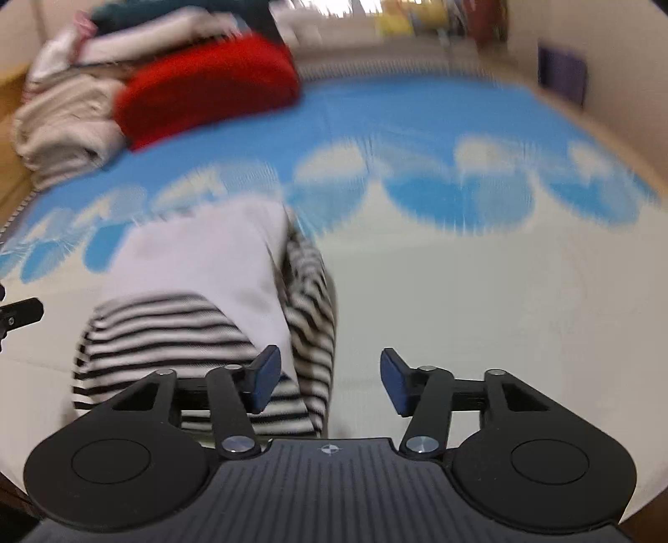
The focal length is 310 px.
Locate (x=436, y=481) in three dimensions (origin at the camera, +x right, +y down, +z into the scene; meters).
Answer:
(0.019, 0.036, 0.045)

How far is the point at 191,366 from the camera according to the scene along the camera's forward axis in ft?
0.73

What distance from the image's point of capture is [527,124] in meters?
0.62

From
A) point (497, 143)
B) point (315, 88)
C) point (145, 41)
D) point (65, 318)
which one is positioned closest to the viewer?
point (65, 318)

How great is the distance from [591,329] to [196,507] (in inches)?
14.90

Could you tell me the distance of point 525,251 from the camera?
1.129 feet

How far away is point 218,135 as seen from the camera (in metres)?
0.78

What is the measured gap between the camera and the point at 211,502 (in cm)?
3.9

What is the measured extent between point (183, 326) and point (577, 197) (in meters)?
0.60

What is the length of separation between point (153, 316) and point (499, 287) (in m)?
0.36

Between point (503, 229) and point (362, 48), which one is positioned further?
point (362, 48)

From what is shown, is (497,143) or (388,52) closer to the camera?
(497,143)

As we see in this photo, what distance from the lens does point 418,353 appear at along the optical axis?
281 millimetres

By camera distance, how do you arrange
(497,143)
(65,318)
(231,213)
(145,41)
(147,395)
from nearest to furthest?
(147,395)
(231,213)
(65,318)
(497,143)
(145,41)

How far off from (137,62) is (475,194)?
109.2cm

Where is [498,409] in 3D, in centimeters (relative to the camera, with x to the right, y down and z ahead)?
(4.2, 3.3, 6.6)

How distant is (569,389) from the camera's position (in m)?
0.22

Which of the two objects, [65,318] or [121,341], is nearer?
[121,341]

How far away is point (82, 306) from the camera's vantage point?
39.5 cm

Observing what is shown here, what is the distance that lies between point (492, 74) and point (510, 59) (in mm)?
231

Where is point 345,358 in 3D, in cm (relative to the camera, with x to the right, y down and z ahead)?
(1.3, 7.5, 28.7)

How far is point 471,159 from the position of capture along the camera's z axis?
1.678ft

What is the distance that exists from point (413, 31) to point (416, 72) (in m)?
0.28
